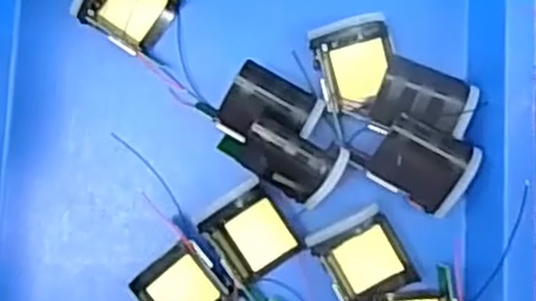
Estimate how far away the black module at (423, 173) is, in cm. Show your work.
Opposite edges: (382, 137), (467, 190)
Physical span ≈ 4.4 cm
Span in pixels = sqrt((467 - 382)^2 + (190 - 137)^2) = 100 px
Focal length ≈ 780 px
Distance from the camera = focal length * physical span / span in pixels = 780 * 4.4 / 100 = 34.3 cm
